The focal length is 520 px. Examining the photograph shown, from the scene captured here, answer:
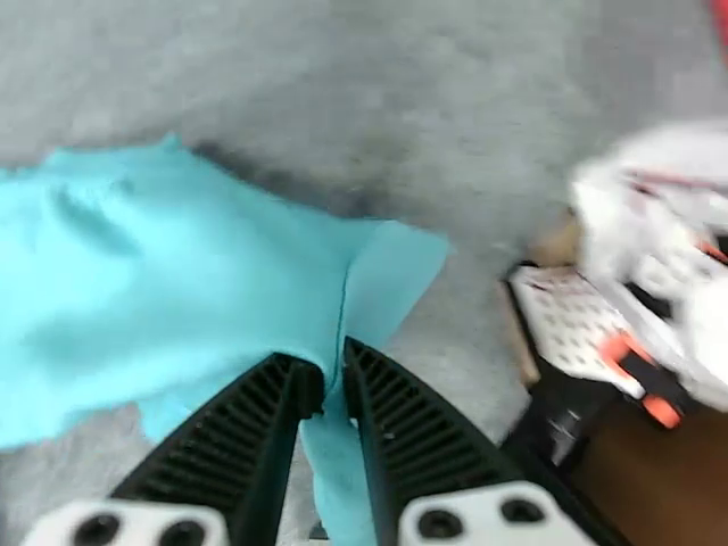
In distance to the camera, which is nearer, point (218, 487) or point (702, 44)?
point (218, 487)

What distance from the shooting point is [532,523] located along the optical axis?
7.3 centimetres

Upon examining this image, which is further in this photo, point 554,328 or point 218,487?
point 554,328

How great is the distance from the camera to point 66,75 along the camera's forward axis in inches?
11.54

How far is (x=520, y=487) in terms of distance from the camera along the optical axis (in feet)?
0.254

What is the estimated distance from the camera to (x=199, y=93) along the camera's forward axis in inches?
11.45

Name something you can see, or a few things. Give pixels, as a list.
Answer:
- teal shirt [149,296]

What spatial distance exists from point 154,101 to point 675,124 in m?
0.286

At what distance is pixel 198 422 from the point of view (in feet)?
0.317

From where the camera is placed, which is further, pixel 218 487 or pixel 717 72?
pixel 717 72

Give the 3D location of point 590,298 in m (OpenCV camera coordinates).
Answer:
(0.114, 0.016, 0.247)

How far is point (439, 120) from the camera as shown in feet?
0.936

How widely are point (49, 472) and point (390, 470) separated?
28.3 centimetres

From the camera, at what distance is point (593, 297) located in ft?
0.808

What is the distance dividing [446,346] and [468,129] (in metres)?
0.120

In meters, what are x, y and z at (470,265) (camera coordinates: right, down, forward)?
(0.065, 0.000, 0.284)

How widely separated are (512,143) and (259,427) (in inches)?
9.21

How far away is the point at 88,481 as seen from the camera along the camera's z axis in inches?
11.49
